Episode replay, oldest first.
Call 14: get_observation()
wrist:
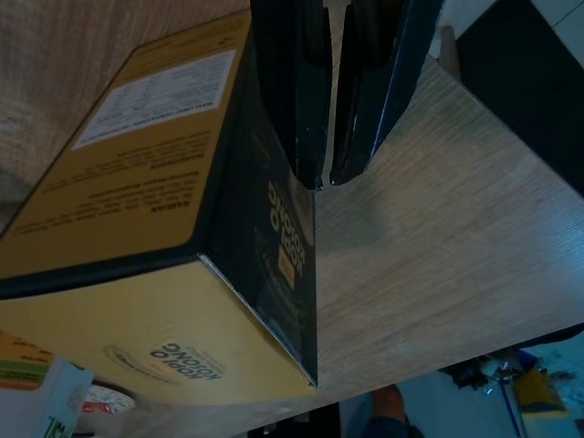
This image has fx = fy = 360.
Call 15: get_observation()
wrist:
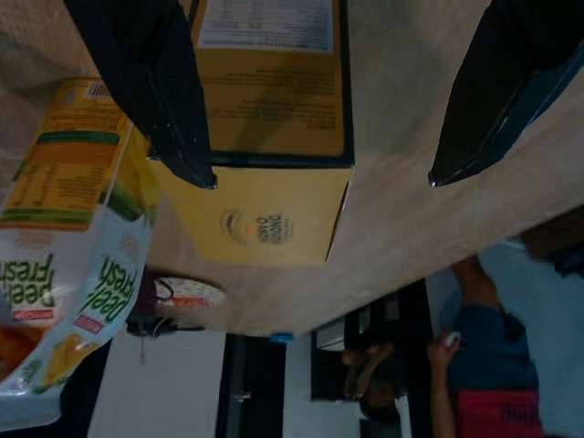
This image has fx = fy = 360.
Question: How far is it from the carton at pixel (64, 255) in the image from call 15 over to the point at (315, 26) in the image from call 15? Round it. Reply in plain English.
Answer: The vector from the carton at pixel (64, 255) in the image from call 15 to the point at (315, 26) in the image from call 15 has a length of 18 centimetres.

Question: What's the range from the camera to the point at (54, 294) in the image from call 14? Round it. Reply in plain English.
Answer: Looking through the camera, the point at (54, 294) in the image from call 14 is about 10 centimetres away.

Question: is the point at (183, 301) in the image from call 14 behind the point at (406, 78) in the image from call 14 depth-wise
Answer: Yes.

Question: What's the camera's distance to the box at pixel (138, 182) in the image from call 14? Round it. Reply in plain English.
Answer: The distance between the lens and the box at pixel (138, 182) in the image from call 14 is 11 centimetres.

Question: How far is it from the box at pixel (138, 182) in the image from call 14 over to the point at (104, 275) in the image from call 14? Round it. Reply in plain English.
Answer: A string stretched from the box at pixel (138, 182) in the image from call 14 to the point at (104, 275) in the image from call 14 would measure 3 centimetres.

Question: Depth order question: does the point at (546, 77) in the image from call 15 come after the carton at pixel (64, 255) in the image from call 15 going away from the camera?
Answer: No.

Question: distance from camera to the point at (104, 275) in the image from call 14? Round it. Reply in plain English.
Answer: The estimated depth of the point at (104, 275) in the image from call 14 from the camera is 9 centimetres.

